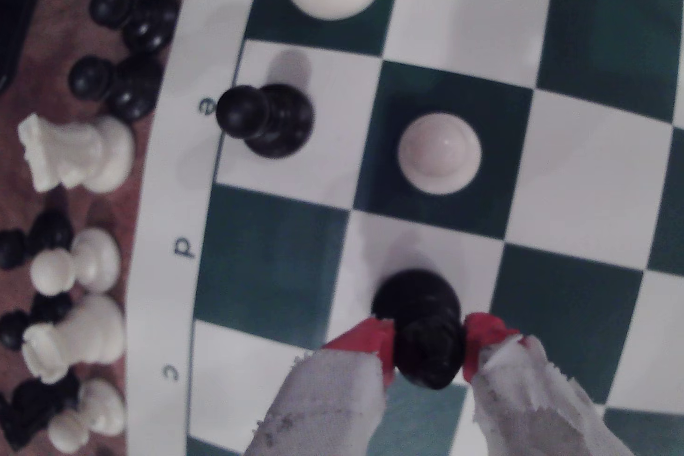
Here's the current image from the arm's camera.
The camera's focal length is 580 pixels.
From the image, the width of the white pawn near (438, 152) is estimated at 19 millimeters.
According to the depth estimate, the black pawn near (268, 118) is 115 millimeters from the camera.
